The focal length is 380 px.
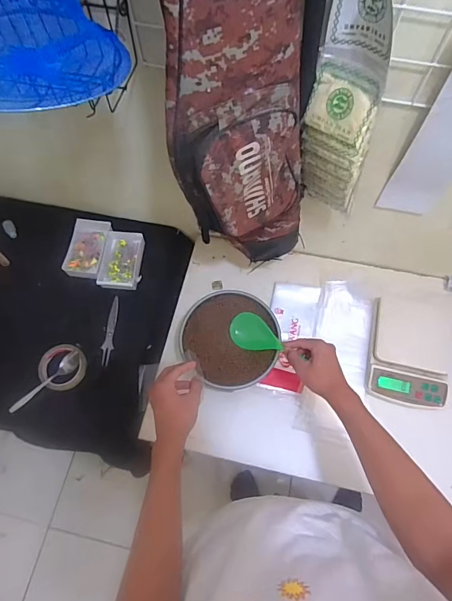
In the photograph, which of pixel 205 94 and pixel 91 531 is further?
pixel 91 531

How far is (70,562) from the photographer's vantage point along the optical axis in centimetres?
129.4

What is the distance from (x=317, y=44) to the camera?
1.558 ft

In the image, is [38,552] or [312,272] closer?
[312,272]

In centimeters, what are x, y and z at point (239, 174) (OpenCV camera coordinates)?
(1.8, -17.1, 51.9)

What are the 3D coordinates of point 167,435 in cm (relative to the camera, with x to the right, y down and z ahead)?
(-8.5, 19.7, 55.5)

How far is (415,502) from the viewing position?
18.03 inches

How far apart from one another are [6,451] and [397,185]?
1496mm

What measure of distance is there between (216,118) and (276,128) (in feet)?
0.249

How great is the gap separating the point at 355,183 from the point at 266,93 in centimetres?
23.0

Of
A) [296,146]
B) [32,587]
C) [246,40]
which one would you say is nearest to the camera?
[246,40]

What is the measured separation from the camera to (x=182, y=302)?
35.22 inches

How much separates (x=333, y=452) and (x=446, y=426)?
28.0 cm

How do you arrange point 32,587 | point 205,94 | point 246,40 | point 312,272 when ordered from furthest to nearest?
point 32,587, point 312,272, point 205,94, point 246,40

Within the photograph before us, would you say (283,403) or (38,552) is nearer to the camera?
(283,403)

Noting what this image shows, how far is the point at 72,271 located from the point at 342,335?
2.059 feet

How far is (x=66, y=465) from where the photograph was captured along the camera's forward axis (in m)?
1.378

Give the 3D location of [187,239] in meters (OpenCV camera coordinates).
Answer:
(-0.094, -0.148, 0.933)

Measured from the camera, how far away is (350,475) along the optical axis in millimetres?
708

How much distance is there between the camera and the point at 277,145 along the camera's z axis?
1.677 ft

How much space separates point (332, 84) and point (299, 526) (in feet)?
1.880

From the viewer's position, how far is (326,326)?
2.765 ft

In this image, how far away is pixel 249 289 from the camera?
899mm
